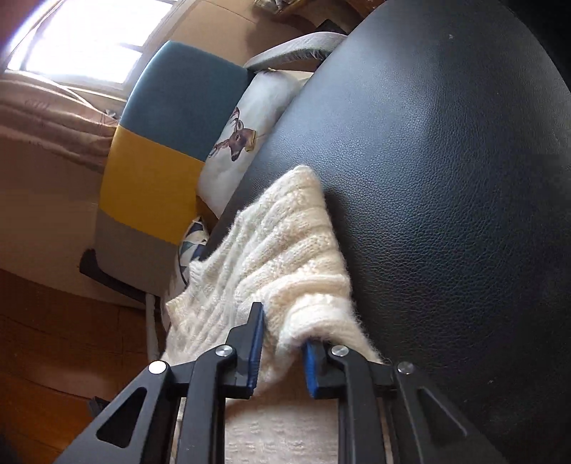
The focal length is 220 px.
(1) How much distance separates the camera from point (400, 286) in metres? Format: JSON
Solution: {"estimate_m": 0.101}
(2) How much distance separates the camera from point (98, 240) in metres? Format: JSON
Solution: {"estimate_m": 0.809}
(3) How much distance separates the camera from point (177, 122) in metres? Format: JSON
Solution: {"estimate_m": 0.617}
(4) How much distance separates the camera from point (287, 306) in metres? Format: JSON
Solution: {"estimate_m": 0.109}
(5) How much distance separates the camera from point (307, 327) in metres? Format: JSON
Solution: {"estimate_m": 0.088}
